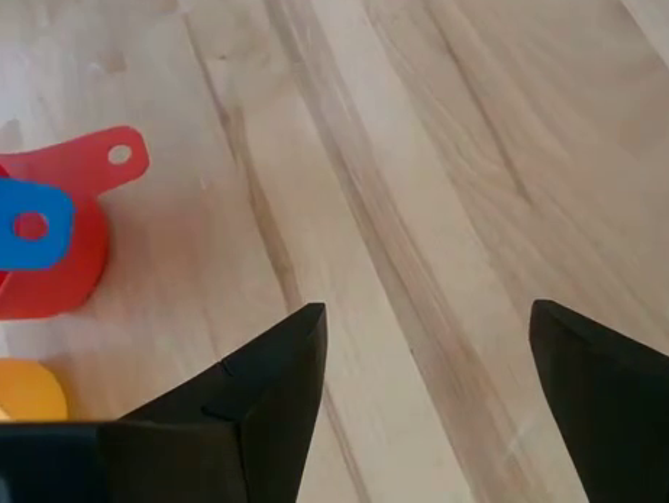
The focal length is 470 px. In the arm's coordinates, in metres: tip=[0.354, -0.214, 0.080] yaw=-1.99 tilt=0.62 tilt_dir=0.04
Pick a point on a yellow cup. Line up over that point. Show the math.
Yellow cup: pixel (3, 389)
Spot straight below the gripper: (479, 334)
Error right in the picture ≈ -0.225 m
Error up in the picture ≈ -0.025 m
Picture right, in the arm's axes = (cos(yaw), sin(yaw)) = (cos(-1.99), sin(-1.99)) = (-0.407, -0.913)
Picture up, in the arm's axes = (-sin(yaw), cos(yaw)) = (0.913, -0.407)
Move = error right × picture right + error up × picture up = -0.225 × (-0.407, -0.913) + (-0.025) × (0.913, -0.407) = (0.069, 0.216) m
New position = tip + move = (0.354, -0.214) + (0.069, 0.216) = (0.423, 0.002) m
Distance to move = √(0.069² + 0.216²) = 0.227 m
Lined up before moving (within 0.02 m)? 0.227 ≥ 0.02, so no
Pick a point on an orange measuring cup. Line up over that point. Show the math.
Orange measuring cup: pixel (100, 161)
Spot straight below the gripper: (479, 334)
Error right in the picture ≈ -0.159 m
Error up in the picture ≈ 0.077 m
Picture right, in the arm's axes = (cos(yaw), sin(yaw)) = (cos(-1.99), sin(-1.99)) = (-0.407, -0.913)
Picture up, in the arm's axes = (-sin(yaw), cos(yaw)) = (0.913, -0.407)
Move = error right × picture right + error up × picture up = -0.159 × (-0.407, -0.913) + 0.077 × (0.913, -0.407) = (0.135, 0.114) m
New position = tip + move = (0.354, -0.214) + (0.135, 0.114) = (0.489, -0.100) m
Distance to move = √(0.135² + 0.114²) = 0.177 m
Lined up before moving (within 0.02 m)? 0.177 ≥ 0.02, so no
